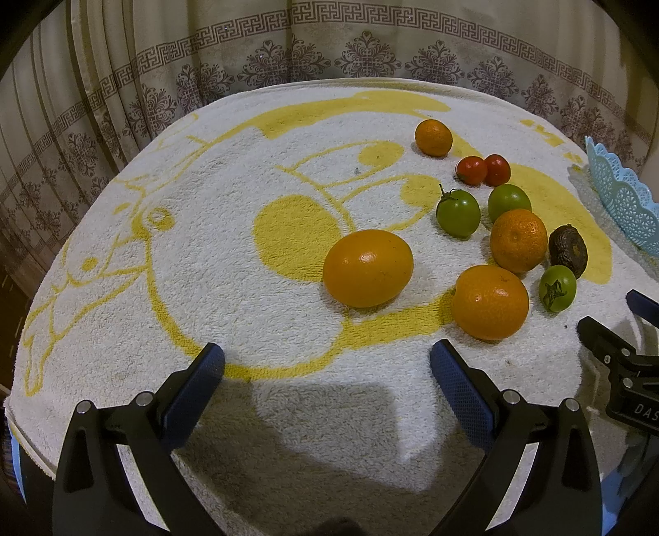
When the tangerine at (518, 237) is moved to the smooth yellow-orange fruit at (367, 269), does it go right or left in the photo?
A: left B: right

A

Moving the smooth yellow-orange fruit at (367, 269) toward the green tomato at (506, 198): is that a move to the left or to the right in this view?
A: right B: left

A

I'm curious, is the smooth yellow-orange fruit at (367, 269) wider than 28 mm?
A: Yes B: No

A

